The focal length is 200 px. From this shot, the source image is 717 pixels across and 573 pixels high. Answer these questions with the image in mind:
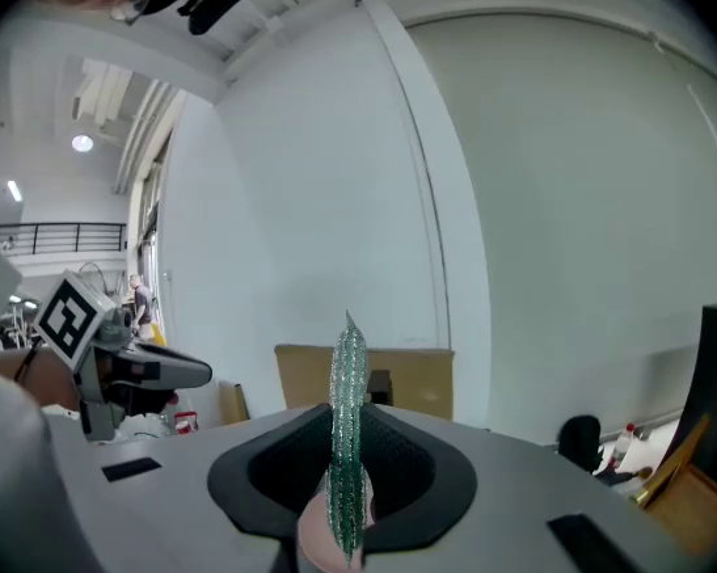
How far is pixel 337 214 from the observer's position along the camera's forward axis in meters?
0.590

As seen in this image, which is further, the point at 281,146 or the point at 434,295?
the point at 281,146

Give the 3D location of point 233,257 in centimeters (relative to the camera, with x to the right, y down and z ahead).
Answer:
(-56.7, -13.9, 81.8)

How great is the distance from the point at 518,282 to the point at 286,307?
2.505 feet

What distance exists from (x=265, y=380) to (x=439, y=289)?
778mm

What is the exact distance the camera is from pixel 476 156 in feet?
1.778

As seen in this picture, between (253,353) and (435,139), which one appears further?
(253,353)

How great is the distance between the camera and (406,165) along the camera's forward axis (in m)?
0.499

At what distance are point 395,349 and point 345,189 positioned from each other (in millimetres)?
488

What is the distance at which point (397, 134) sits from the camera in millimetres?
504

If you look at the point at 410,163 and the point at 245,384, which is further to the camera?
the point at 245,384

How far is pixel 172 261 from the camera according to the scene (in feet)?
3.994

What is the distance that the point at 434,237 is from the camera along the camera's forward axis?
18.42 inches

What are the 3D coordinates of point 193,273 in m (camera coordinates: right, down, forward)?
(-1.026, -0.100, 1.026)

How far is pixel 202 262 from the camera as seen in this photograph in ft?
3.165

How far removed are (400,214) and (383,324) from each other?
0.301 meters

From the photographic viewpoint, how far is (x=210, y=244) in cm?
91.8
